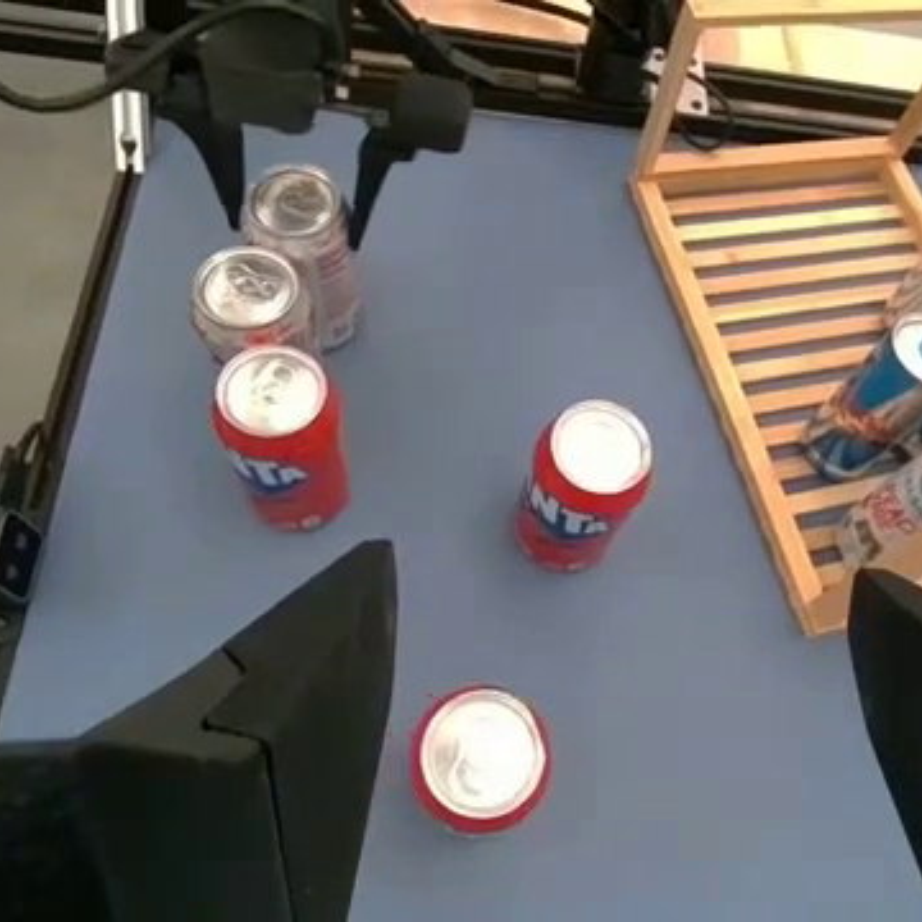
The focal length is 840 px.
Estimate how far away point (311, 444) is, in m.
0.429
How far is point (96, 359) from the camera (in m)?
0.541
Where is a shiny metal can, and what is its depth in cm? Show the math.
Position in the image: (252, 298)
Endpoints: (193, 309), (305, 294)
Size in pixels = sqrt((305 - 193)**2 + (309 - 294)**2) = 113 px
True size ~ 5.8 cm
Distance from the camera = focal length * true size / size in pixels = 840 * 5.8 / 113 = 43.1 cm
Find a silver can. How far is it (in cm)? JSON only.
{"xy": [295, 206], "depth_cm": 47.8}
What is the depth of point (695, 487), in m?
0.578
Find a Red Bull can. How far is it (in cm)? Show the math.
Position in the image: (918, 367)
Endpoints: (859, 370), (913, 424)
Size in pixels = sqrt((913 - 859)**2 + (424 - 370)**2) = 76 px
True size ~ 4.6 cm
Distance from the camera = focal length * true size / size in pixels = 840 * 4.6 / 76 = 50.8 cm
